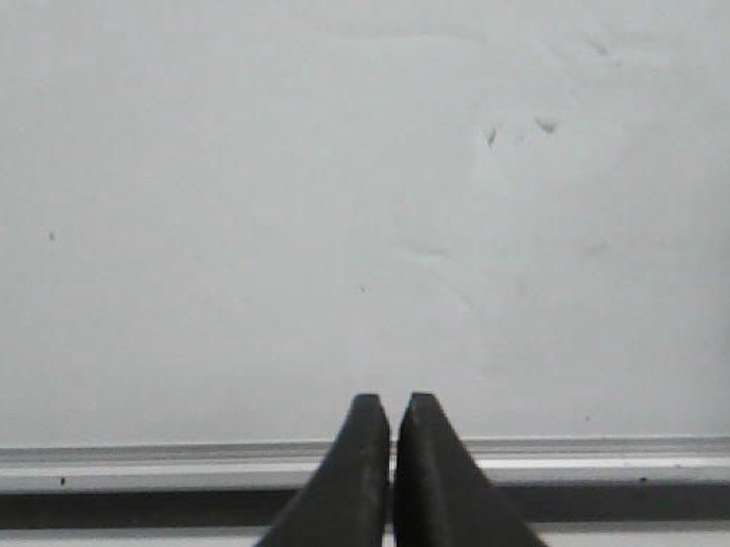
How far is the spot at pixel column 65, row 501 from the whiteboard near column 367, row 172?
18.5 cm.

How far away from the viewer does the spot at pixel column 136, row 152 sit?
23.3 cm.

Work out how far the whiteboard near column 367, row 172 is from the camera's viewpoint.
23.2 cm.

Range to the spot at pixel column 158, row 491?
28.6 cm.

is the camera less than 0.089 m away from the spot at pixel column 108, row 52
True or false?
False.

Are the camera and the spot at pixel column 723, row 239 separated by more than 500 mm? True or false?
False.

